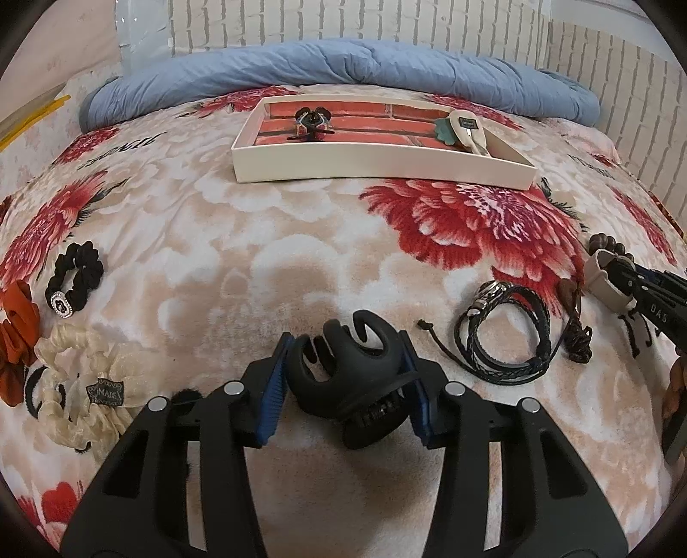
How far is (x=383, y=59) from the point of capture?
22.47 inches

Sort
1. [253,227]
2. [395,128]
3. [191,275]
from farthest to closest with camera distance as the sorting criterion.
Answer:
[395,128] > [253,227] > [191,275]

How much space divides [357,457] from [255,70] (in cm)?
81.2

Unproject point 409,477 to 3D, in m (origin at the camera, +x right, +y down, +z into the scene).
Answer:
(0.028, 0.086, 0.085)

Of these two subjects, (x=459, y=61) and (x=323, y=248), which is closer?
(x=323, y=248)

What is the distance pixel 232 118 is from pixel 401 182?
0.339 meters

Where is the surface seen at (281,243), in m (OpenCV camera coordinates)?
(-0.041, -0.020, 0.173)

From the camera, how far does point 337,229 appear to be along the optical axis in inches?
7.26

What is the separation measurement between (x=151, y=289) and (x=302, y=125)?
0.241 m

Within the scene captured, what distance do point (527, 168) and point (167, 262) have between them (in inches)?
14.21

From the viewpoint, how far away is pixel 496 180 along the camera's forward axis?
247mm

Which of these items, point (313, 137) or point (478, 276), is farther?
point (313, 137)

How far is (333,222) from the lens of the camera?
189mm

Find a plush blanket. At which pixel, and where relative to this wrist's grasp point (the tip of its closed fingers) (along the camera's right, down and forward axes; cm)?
(300, 241), offset (-2.9, -5.7, 4.5)

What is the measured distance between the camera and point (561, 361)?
0.389 feet

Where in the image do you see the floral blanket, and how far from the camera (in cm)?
[265, 265], 16.0 cm

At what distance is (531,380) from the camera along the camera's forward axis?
0.110 m

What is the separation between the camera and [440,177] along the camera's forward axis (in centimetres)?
23.9

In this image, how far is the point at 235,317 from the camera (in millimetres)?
134
